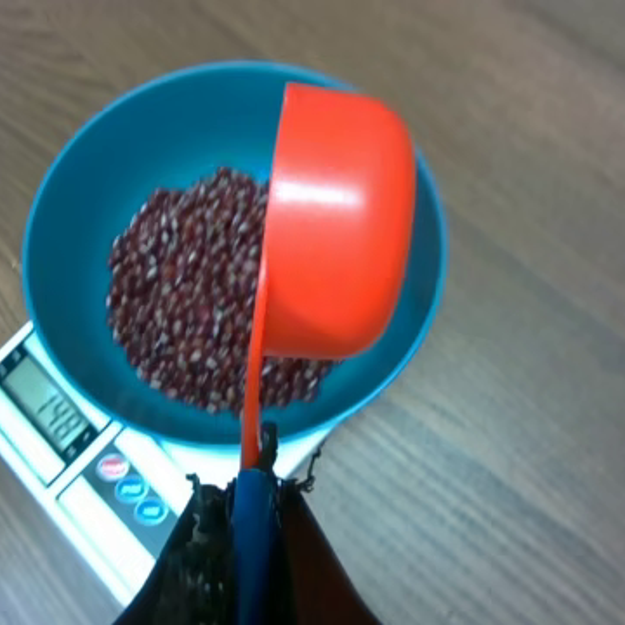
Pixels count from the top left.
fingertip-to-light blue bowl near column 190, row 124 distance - 217 millimetres
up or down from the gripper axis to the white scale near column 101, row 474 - down
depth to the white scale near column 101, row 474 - 277 millimetres
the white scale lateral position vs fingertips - left 81 millimetres
